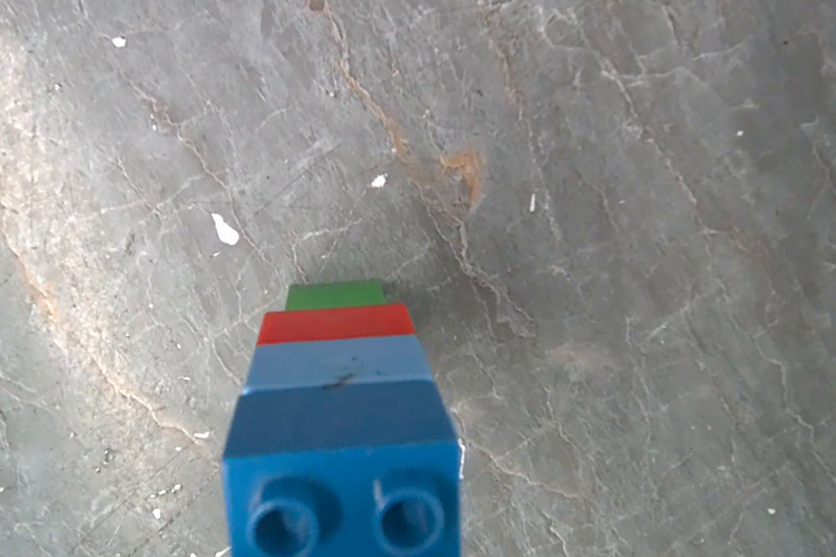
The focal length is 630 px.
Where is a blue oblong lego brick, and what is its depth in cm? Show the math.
Location: (339, 364)
Edge pixels: (249, 369), (426, 357)
Apparent size = √((426 - 249)² + (369 - 357)²) = 177 px
Real size ≈ 3.1 cm
Distance from the camera = focal length × real size / apparent size = 630 × 3.1 / 177 = 11.0 cm
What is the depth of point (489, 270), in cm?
21.8
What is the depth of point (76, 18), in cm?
19.7
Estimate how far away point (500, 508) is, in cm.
23.8
